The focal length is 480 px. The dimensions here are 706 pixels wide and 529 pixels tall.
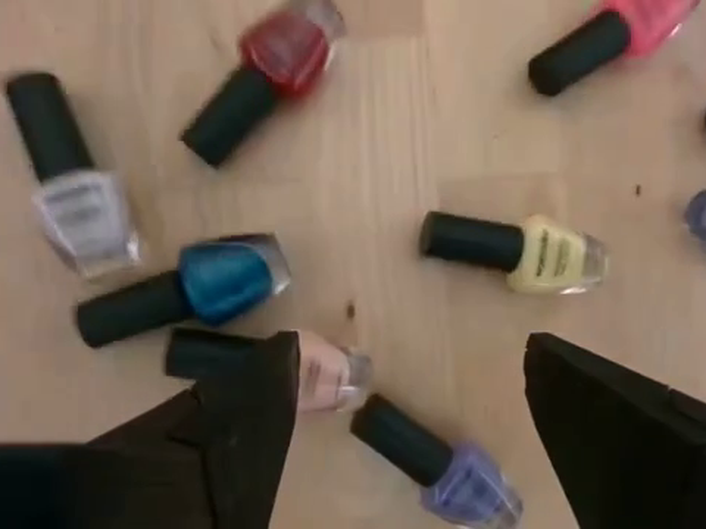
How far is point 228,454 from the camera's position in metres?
0.07

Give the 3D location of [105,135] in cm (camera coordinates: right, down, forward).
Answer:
(-7.9, -4.1, 15.1)

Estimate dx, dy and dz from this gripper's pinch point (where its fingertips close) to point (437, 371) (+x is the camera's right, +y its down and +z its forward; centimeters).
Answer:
(1.6, 1.7, 5.1)

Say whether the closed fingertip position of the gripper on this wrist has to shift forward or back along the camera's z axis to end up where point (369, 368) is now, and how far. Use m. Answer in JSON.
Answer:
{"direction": "forward", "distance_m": 0.049}

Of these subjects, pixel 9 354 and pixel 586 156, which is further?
pixel 586 156

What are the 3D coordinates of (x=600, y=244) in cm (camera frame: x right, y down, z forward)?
(8.7, -0.7, 16.3)

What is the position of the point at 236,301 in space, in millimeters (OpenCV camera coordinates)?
(-34, 11, 138)

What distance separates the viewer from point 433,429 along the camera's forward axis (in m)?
0.16

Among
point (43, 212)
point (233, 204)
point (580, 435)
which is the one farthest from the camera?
point (233, 204)

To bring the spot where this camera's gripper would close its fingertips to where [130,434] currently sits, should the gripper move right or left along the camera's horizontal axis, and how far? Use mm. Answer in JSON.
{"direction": "left", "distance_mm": 41}

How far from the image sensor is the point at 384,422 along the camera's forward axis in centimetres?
14.5

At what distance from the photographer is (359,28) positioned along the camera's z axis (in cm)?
16.0

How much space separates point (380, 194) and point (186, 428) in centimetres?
11.2

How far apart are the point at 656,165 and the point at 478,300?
0.275ft

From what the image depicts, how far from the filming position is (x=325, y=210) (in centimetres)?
15.8

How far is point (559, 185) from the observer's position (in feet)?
0.55

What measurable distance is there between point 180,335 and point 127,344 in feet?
0.08

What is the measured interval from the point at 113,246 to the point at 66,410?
0.182 ft

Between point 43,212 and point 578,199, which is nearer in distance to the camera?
point 43,212

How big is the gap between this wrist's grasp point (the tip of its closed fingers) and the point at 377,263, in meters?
0.05

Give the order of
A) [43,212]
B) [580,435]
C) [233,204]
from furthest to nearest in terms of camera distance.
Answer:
[233,204]
[43,212]
[580,435]

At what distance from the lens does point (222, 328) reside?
15.3 cm

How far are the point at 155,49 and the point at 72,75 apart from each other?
27 millimetres

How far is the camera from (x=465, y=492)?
0.15 metres

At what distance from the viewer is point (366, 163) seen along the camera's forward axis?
6.28 inches

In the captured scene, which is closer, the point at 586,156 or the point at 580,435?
the point at 580,435

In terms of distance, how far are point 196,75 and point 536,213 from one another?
4.88 inches
